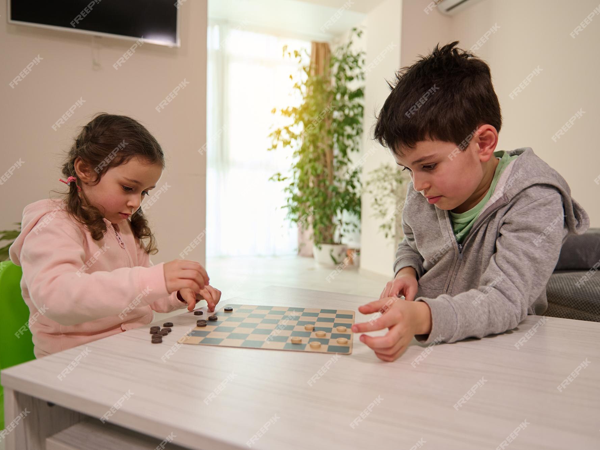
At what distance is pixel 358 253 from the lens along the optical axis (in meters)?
5.36

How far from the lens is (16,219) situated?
3.21m

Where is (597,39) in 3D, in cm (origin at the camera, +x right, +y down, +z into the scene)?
(194, -121, 292)

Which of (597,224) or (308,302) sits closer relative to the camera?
(308,302)

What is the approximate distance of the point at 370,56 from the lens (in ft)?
15.3

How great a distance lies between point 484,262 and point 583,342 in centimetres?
26

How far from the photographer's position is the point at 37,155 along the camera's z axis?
10.4 ft

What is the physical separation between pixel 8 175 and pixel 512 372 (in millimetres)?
3452

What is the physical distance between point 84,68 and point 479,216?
3170 millimetres

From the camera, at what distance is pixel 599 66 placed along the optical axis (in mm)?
2909

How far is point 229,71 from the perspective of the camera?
555 centimetres

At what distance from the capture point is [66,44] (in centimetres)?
319

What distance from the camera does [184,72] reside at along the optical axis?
349cm

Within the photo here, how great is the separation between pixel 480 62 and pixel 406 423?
35.3 inches

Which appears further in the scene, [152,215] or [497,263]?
[152,215]

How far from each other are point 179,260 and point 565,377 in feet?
2.21

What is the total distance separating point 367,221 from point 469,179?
3.80 m

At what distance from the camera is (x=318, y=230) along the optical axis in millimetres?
5375

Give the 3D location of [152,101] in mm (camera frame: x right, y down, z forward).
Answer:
(-1123, -943, 3412)

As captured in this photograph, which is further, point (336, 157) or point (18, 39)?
point (336, 157)

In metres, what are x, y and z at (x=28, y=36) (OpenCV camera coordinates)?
(-1.88, -1.30, 3.10)

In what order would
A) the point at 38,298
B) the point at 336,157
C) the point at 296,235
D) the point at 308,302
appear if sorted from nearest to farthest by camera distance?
1. the point at 38,298
2. the point at 308,302
3. the point at 336,157
4. the point at 296,235

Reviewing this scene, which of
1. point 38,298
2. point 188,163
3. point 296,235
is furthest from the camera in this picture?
point 296,235
